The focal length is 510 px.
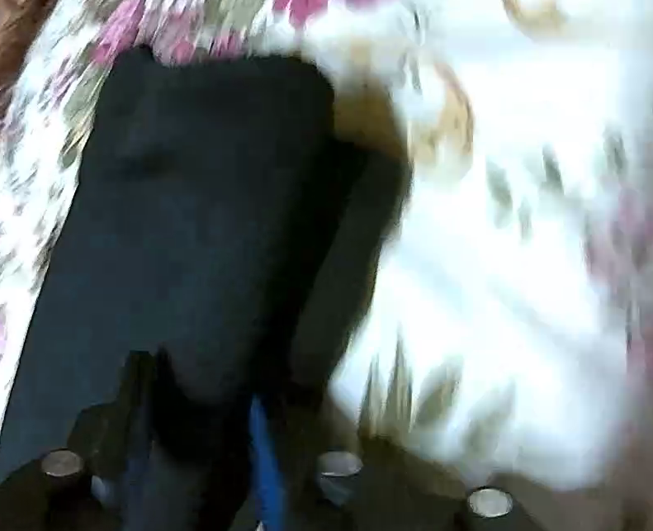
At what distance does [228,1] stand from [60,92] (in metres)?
0.204

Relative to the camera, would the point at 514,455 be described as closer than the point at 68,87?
Yes

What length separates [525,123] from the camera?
0.086m

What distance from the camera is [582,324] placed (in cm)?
7.6

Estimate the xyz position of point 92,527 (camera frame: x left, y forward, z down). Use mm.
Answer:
(32, 63, 40)

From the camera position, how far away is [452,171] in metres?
0.095

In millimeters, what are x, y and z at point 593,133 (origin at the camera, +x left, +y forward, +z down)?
(-47, 77, -21)

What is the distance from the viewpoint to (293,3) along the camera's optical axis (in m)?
0.138

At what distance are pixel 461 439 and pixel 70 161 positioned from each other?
0.268 m

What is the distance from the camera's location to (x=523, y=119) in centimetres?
8.6

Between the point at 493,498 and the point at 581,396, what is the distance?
21mm

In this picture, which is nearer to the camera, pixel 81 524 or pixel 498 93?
pixel 81 524

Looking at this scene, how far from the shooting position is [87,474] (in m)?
0.069

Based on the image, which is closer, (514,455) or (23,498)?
(23,498)

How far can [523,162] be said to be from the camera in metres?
0.084

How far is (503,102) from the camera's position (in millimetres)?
87

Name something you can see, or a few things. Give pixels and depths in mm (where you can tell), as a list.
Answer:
- blurred bedspread (581, 149): 77 mm
- dark pants (193, 182)

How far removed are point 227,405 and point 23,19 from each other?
51.6cm
